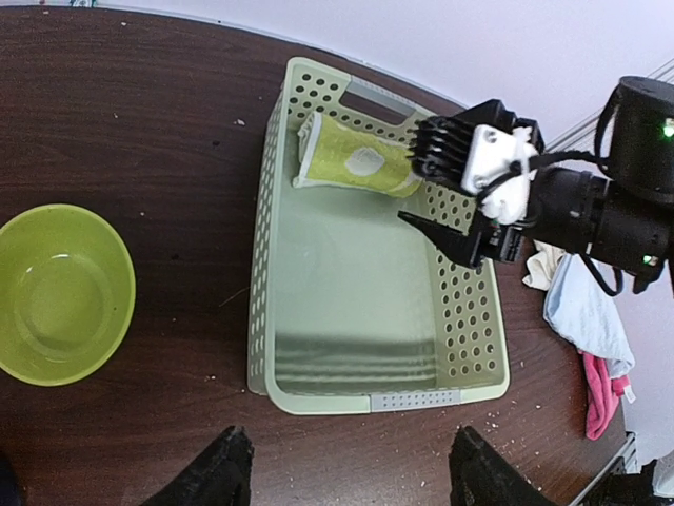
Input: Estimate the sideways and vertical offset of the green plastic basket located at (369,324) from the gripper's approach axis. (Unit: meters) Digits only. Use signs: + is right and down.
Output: 0.018, 0.097
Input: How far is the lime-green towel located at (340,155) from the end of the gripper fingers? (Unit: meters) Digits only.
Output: 0.268
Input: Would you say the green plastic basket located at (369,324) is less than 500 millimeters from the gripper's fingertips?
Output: Yes
